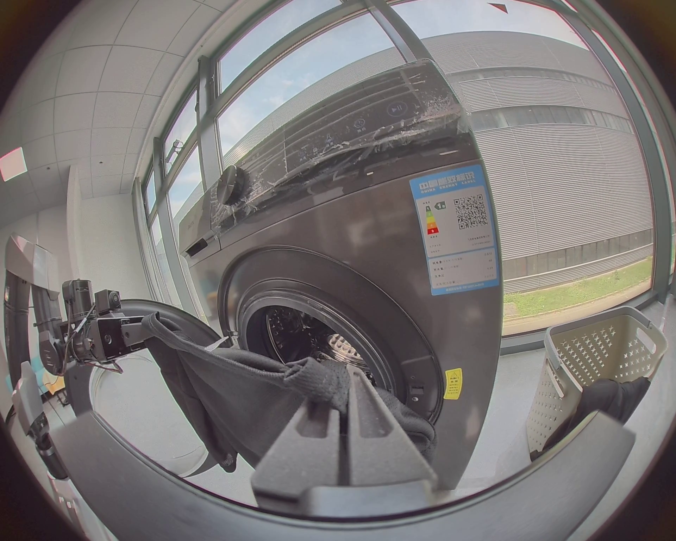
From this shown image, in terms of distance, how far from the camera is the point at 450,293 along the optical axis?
0.155m

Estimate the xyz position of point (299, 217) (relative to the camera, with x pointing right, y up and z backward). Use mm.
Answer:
(-45, 61, -202)

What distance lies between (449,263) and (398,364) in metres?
0.140

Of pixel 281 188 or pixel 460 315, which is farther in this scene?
pixel 281 188

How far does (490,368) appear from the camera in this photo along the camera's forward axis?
0.495 feet

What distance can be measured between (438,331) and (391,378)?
99 millimetres

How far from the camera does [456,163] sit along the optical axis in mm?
125

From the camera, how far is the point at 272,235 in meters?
0.225

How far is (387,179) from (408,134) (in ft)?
0.146

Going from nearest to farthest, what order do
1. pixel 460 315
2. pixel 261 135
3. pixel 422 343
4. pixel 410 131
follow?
pixel 410 131 → pixel 460 315 → pixel 422 343 → pixel 261 135

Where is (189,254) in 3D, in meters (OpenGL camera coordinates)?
(-0.345, 0.038, -0.349)

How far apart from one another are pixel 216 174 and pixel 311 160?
1.449m

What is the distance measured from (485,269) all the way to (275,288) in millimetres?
261

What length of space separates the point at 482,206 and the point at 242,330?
0.418 meters

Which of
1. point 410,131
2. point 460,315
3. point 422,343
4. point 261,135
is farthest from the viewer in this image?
point 261,135

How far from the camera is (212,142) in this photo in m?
1.088

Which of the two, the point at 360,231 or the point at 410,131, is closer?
the point at 410,131

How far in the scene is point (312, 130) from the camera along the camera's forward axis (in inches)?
6.49

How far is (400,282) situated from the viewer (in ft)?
0.573

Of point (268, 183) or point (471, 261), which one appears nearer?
point (471, 261)

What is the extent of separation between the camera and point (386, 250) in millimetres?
172

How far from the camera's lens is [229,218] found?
245 millimetres

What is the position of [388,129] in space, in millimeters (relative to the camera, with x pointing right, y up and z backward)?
(44, 123, -132)
